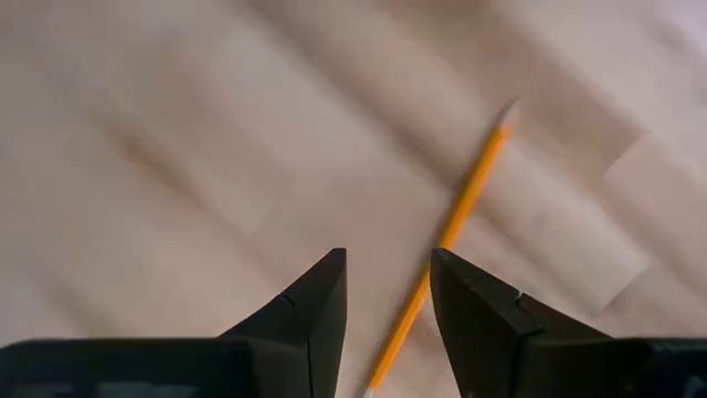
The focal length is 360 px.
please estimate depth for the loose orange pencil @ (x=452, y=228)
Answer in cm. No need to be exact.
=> 18 centimetres
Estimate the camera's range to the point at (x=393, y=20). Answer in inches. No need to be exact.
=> 7 inches
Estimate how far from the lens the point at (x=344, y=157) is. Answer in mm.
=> 183 millimetres
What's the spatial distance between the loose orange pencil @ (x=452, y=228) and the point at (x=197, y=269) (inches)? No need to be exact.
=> 5 inches
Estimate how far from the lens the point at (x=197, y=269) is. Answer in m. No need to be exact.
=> 0.19 metres
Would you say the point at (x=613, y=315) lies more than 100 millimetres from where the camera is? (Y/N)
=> Y
